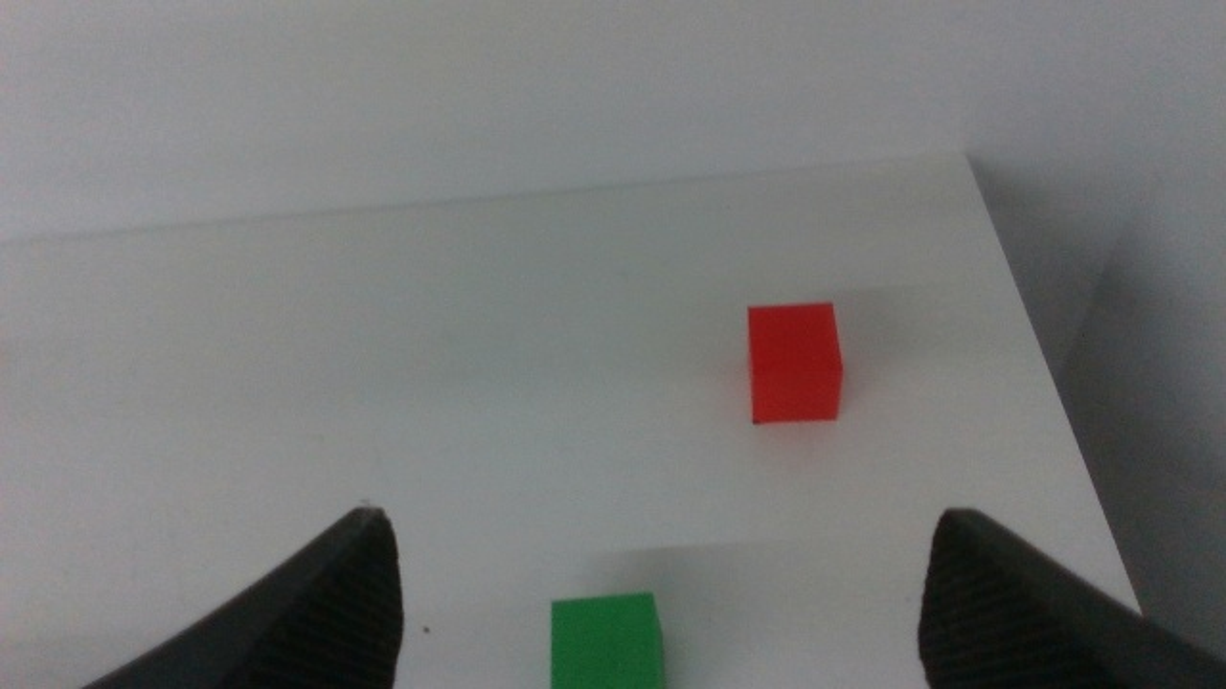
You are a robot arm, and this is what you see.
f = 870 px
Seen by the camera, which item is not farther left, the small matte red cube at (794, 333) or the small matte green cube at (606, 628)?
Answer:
The small matte red cube.
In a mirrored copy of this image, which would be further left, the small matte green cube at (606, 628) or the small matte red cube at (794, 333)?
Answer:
The small matte red cube.
